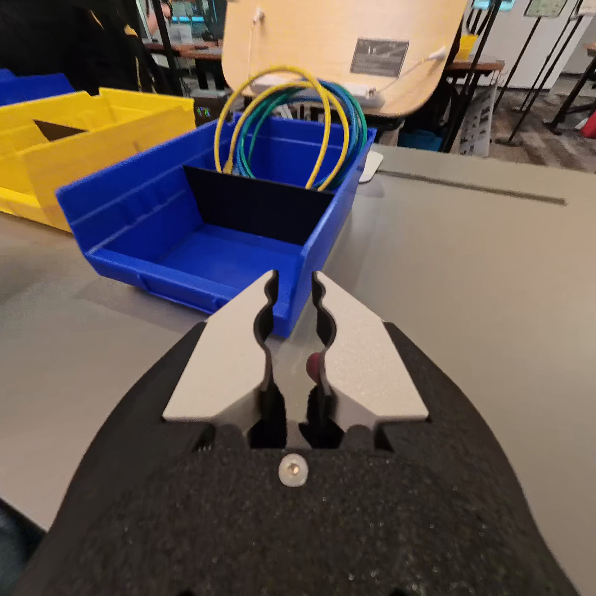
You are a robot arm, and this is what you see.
Q1. Estimate, in the real 3D scene, the distance from the spot at pixel column 560, row 562 to the spot at pixel column 381, row 57.
[A] 63.6 in
[B] 20.3 in
[C] 43.5 in
[D] 29.7 in
A1. B

Q2. Estimate, in the real 3D scene, the distance from the spot at pixel column 68, row 187 to the spot at pixel column 290, row 32.
[A] 15.3 in
[B] 8.9 in
A2. A

Q3. Estimate, in the real 3D scene, the distance from the spot at pixel column 113, row 385 to the spot at pixel column 592, row 143.
[A] 180.0 in
[B] 100.8 in
[C] 321.5 in
[D] 56.4 in
A3. A

Q4. Would the spot at pixel column 592, row 143 be more than 60 in from the camera in this shot?
[A] No
[B] Yes
A4. B

Q5. What depth does the camera see the spot at pixel column 560, row 562 at?
[A] 3.1 in
[B] 5.4 in
A5. B

Q6. Is the distance from the camera to the spot at pixel column 68, row 187 smaller than the distance from the camera to the spot at pixel column 381, row 57?
[A] No
[B] Yes
A6. B

Q7. Which is more close to camera, the spot at pixel column 65, row 90 or the spot at pixel column 290, row 32?
[A] the spot at pixel column 65, row 90
[B] the spot at pixel column 290, row 32
A7. B

Q8. Find the depth of the spot at pixel column 113, row 385.
[A] 7.8 in
[B] 4.1 in
[C] 14.9 in
[D] 28.5 in
A8. A

